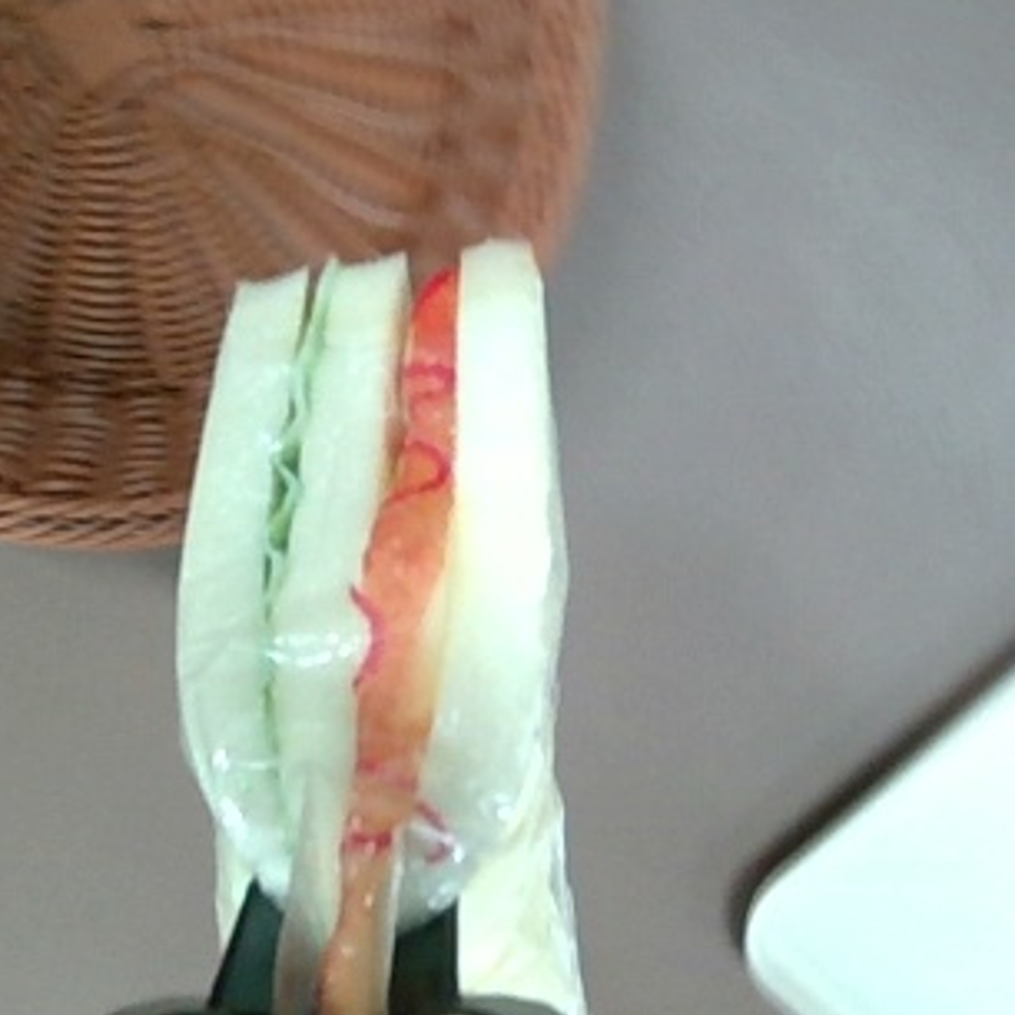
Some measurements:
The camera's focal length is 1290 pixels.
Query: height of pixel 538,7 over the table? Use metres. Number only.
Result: 0.050
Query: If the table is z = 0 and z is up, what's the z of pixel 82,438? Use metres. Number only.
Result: 0.030
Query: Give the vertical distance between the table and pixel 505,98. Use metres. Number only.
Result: 0.035
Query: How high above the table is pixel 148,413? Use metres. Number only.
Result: 0.022
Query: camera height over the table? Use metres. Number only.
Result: 0.425
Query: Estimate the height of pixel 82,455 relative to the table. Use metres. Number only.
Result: 0.036
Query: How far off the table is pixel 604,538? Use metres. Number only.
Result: 0.000
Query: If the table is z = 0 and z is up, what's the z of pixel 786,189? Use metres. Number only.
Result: 0.000
